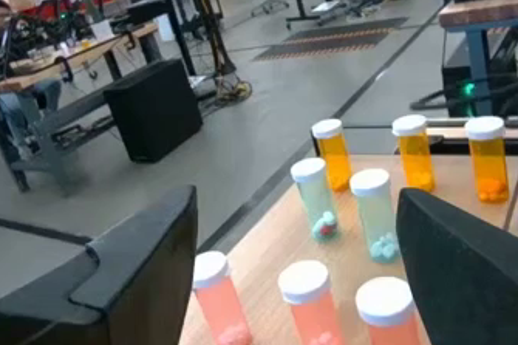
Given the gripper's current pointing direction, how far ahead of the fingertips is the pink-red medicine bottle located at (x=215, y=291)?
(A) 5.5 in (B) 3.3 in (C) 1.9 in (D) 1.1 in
(A) 5.5 in
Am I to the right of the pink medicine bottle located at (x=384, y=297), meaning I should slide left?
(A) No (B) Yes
(A) No
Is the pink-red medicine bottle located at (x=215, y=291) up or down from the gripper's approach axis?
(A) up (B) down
(B) down
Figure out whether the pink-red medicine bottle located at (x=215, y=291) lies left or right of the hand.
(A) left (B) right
(A) left
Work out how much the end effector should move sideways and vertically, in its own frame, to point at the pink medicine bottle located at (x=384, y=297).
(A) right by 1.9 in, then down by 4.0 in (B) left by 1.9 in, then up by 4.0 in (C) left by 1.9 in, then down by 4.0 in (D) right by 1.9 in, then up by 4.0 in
(A) right by 1.9 in, then down by 4.0 in
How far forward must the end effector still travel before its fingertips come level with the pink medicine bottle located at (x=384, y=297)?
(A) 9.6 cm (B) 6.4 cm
(A) 9.6 cm
